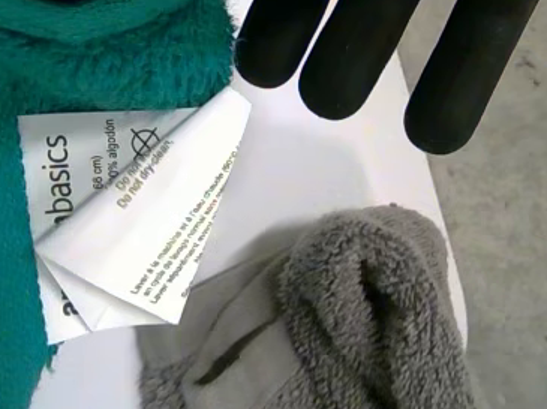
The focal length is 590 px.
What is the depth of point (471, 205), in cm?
55.9
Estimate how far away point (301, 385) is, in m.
0.203
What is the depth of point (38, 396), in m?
0.162
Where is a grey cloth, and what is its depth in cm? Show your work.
Position in the image: (310, 375)
Endpoints: (141, 392), (462, 348)
Apparent span = sqrt((462 - 141)^2 + (392 - 348)^2) = 324 px
Actual span: about 10.3 cm
Depth = focal length * actual span / apparent span = 590 * 10.3 / 324 = 18.8 cm
